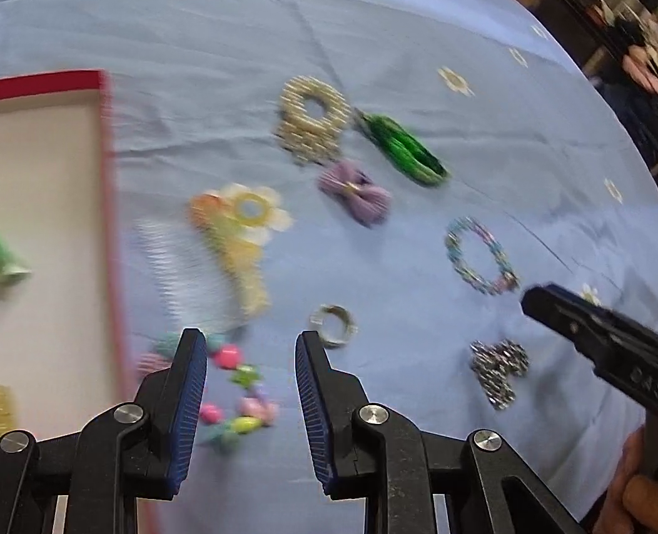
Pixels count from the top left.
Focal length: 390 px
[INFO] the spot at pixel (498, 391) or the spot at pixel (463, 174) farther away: the spot at pixel (463, 174)
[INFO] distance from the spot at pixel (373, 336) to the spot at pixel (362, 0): 45.2 centimetres
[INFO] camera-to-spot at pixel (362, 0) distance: 43.6 centimetres
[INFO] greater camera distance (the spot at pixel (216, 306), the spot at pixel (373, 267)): the spot at pixel (373, 267)
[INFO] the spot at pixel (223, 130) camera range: 25.2 centimetres
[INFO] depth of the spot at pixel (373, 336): 22.2 centimetres
